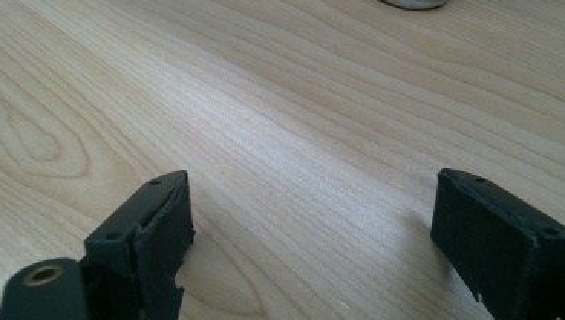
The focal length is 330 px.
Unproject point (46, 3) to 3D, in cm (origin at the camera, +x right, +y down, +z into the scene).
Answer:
(-11.4, -7.5, 16.2)

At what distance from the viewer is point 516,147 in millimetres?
119

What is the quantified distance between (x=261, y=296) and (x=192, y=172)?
0.05 meters

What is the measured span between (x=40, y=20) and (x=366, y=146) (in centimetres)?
15.9

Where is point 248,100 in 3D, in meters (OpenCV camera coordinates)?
(-0.013, -0.023, 0.130)

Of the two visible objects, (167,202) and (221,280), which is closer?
(167,202)

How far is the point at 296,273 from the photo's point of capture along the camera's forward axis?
3.84 inches

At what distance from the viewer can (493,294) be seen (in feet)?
0.22

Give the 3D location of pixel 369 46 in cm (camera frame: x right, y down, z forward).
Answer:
(3.8, -4.9, 14.5)

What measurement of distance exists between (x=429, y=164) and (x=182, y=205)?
0.273 ft

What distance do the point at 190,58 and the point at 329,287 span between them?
106 millimetres

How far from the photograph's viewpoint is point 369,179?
112 mm

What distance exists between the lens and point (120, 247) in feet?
0.19

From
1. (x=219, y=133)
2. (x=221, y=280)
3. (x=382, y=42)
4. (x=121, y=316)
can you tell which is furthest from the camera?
(x=382, y=42)

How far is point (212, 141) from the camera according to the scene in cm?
12.1

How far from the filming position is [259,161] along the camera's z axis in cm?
11.6

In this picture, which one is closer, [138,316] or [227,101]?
[138,316]

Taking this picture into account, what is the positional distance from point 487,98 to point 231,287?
118 millimetres

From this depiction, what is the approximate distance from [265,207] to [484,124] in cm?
8.8

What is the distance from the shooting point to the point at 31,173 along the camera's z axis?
0.11 m

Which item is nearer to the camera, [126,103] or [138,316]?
[138,316]

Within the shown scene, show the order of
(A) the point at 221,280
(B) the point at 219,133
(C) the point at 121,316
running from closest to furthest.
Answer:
(C) the point at 121,316 → (A) the point at 221,280 → (B) the point at 219,133

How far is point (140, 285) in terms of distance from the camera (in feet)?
0.20
